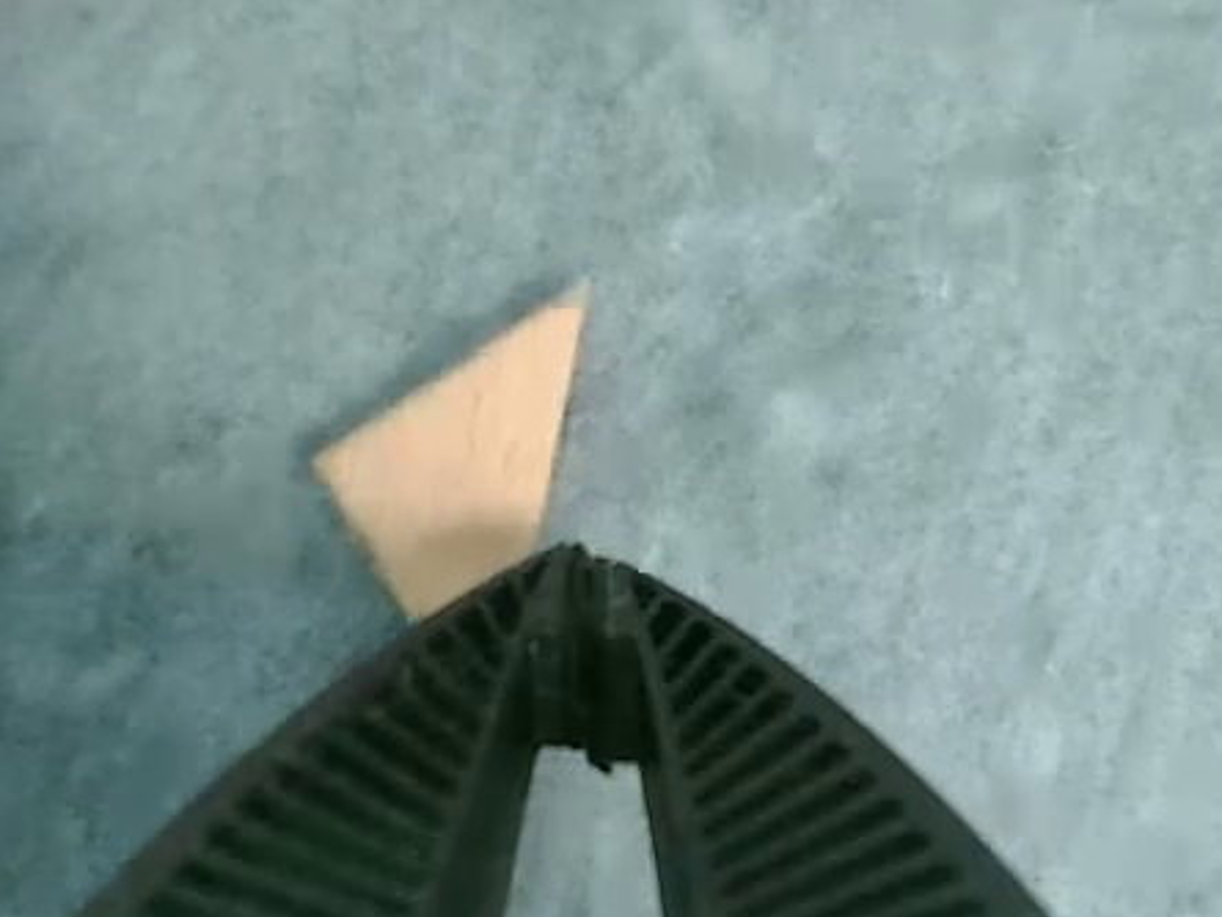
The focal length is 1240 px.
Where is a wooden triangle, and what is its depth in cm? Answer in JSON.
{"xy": [469, 450], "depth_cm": 13.0}
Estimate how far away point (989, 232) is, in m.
0.144
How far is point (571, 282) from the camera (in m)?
0.142
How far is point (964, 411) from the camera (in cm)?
14.1
